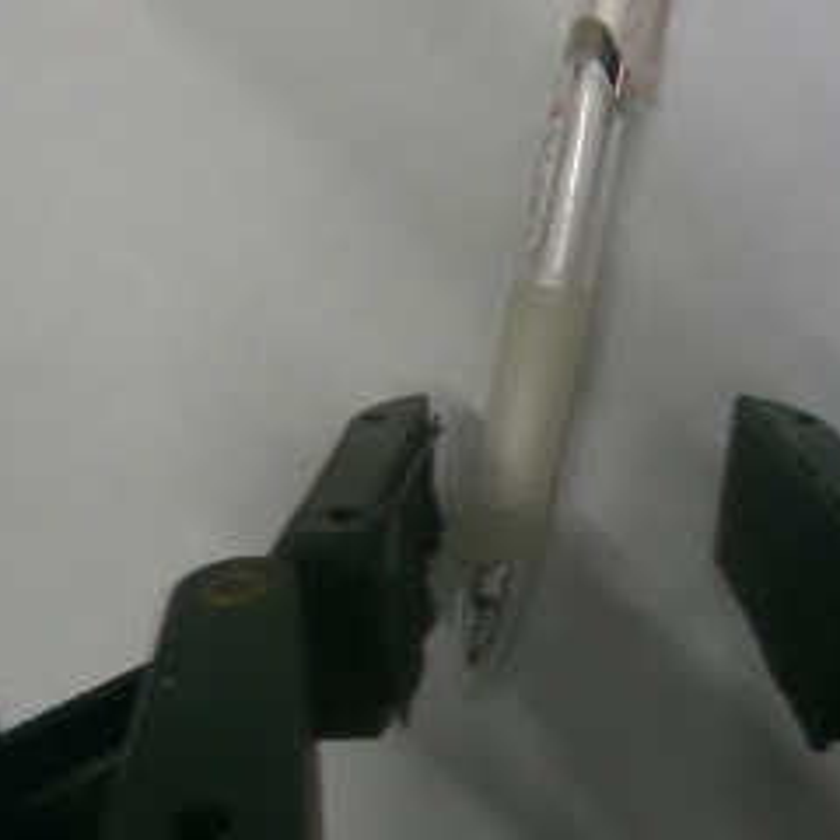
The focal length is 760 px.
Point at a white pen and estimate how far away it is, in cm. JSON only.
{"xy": [610, 64], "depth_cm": 11.4}
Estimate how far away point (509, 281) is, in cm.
11.6
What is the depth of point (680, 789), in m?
0.10
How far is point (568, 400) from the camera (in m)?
0.11
